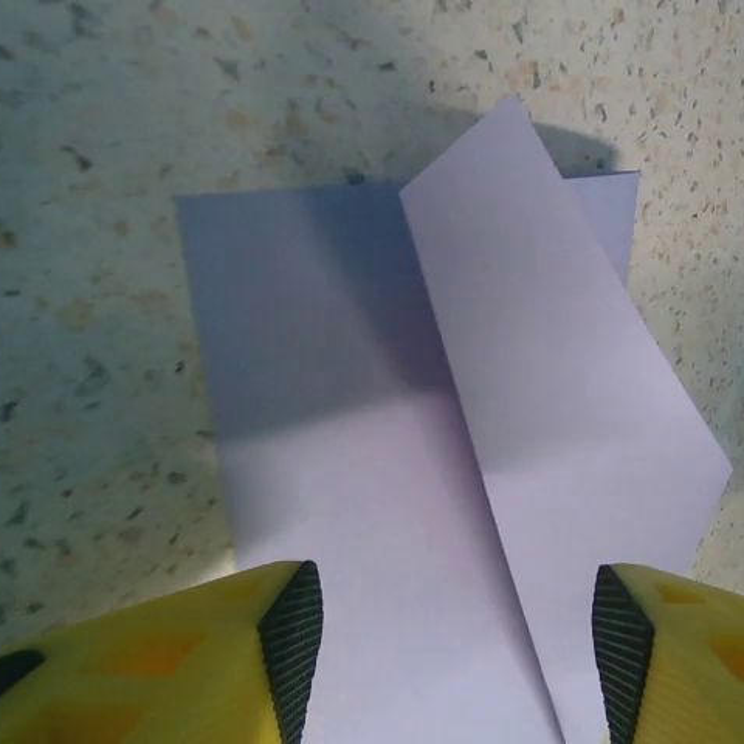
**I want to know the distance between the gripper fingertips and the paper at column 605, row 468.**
The gap is 2 inches.

